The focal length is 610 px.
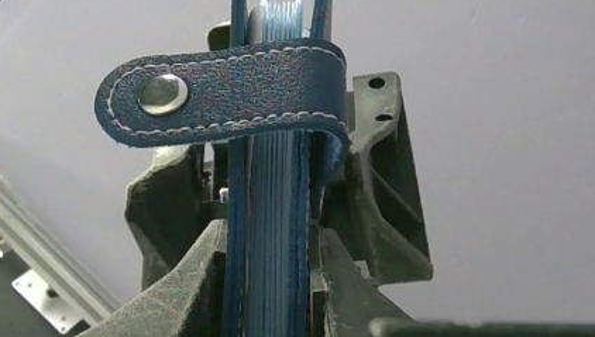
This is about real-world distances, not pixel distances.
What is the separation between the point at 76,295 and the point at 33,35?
334 millimetres

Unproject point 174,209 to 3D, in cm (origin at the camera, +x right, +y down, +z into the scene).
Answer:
(-4.2, 1.4, 21.1)

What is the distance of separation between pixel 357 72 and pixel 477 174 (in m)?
0.18

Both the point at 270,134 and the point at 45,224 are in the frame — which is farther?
the point at 45,224

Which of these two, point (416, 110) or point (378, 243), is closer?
point (378, 243)

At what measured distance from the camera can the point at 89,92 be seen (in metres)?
0.77

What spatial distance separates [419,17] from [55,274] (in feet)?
1.77

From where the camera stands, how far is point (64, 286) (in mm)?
760

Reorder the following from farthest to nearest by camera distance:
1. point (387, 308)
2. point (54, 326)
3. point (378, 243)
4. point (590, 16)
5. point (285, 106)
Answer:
point (54, 326), point (590, 16), point (378, 243), point (285, 106), point (387, 308)

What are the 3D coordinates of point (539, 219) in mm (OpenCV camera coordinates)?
(280, 59, 705)

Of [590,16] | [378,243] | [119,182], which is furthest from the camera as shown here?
[119,182]

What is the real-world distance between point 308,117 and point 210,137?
0.02m

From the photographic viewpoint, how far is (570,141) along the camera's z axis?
0.69m

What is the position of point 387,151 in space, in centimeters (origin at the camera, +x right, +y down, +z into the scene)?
(3.8, -0.7, 26.0)

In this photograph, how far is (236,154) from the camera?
125mm

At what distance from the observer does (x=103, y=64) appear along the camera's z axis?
2.523 feet

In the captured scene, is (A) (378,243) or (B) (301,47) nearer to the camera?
(B) (301,47)

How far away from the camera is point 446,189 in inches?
28.22

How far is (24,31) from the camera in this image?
784 mm

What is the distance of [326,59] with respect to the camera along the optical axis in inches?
4.69

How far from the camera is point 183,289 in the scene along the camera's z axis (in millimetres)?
102

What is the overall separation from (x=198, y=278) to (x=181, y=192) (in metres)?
0.12

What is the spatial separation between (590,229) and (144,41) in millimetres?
576
